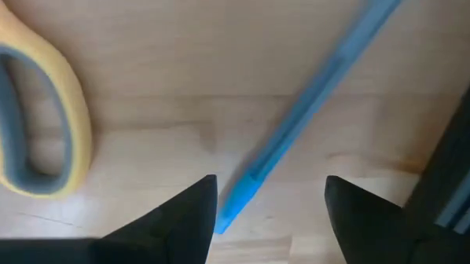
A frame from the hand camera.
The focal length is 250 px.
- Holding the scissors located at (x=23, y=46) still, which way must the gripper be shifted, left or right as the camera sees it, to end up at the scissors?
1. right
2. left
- 2. left
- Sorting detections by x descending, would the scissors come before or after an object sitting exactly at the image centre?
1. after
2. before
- 1. after
